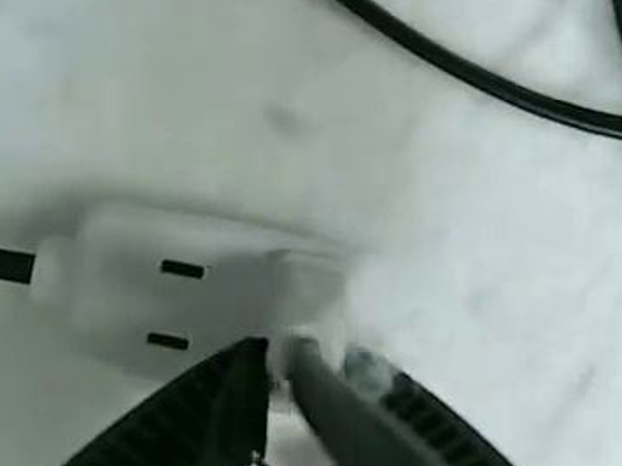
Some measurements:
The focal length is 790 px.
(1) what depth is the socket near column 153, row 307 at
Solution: 13.9 centimeters.
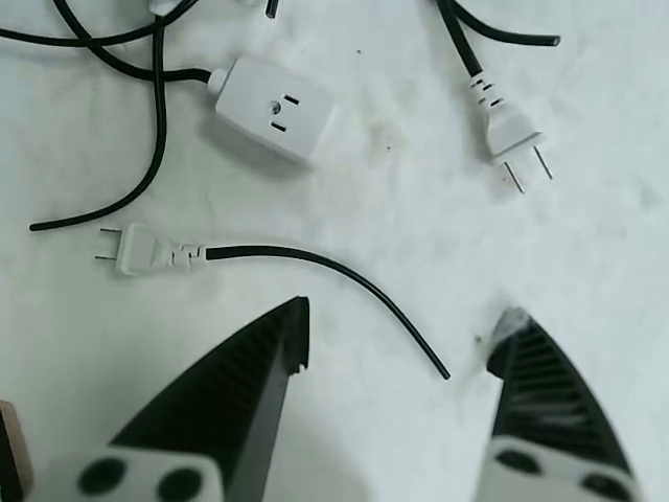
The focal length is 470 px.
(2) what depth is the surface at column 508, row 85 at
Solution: 20.4 centimeters.
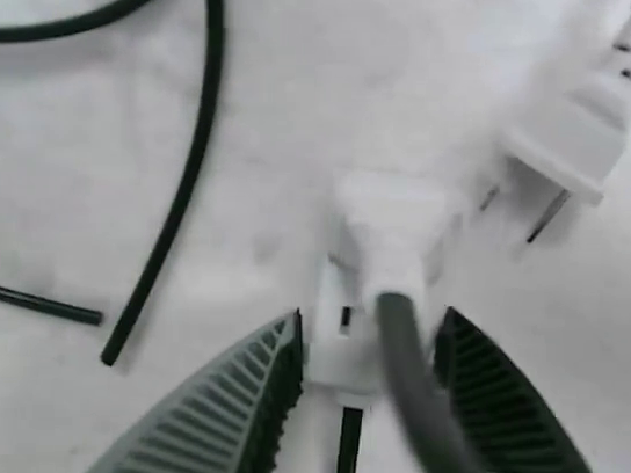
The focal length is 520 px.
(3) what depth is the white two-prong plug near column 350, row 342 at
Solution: 11.7 centimeters.
